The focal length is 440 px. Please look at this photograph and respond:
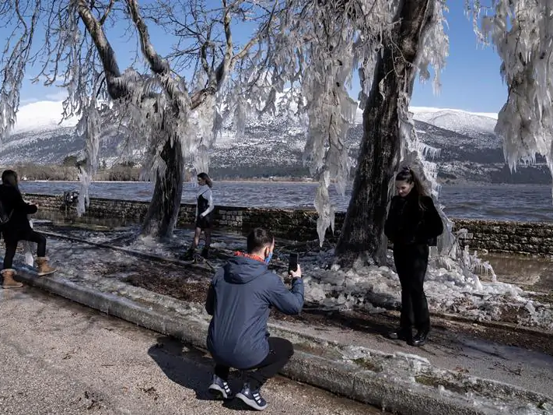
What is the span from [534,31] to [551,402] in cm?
491

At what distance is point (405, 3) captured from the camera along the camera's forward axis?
22.7ft

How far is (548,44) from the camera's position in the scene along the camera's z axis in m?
4.88

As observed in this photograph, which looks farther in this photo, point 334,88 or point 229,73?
point 229,73

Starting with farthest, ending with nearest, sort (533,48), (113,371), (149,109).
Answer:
(149,109) → (533,48) → (113,371)

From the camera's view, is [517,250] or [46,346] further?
[517,250]

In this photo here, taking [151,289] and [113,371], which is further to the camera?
[151,289]

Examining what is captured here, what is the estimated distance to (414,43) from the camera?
6890mm

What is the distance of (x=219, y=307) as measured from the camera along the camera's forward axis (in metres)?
3.02

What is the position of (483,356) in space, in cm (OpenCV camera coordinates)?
(193, 139, 410)

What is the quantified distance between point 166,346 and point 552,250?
34.2 feet

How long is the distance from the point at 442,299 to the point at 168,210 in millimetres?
7463

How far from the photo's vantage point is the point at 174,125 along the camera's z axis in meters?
10.3

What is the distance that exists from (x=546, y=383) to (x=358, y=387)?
1.65 metres

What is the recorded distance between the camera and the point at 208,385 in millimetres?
3350

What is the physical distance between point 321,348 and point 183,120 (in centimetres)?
777

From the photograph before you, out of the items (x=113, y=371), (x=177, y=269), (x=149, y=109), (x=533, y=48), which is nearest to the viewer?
(x=113, y=371)

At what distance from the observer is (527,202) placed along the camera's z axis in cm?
4536

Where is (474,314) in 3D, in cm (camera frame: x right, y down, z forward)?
(240, 129, 532)

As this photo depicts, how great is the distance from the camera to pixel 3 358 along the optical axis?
3.69 m

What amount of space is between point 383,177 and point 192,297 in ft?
11.6

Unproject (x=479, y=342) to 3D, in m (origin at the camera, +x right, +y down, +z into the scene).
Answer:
(2.07, 1.38, 4.49)

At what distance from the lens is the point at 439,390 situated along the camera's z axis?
2908mm
